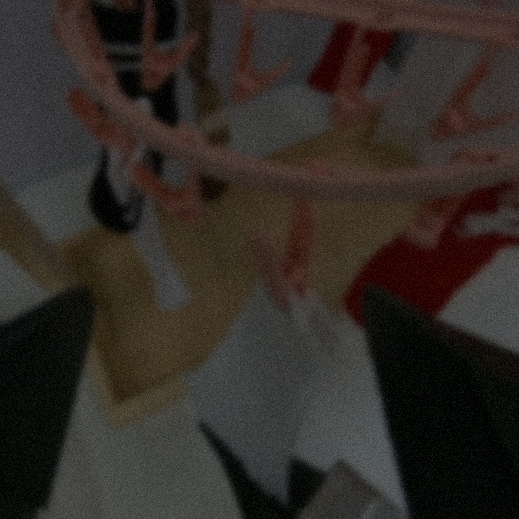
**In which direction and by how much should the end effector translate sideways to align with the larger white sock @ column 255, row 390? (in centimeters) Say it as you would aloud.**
Right two centimetres.

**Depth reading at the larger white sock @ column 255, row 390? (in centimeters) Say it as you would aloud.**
Twenty-seven centimetres.

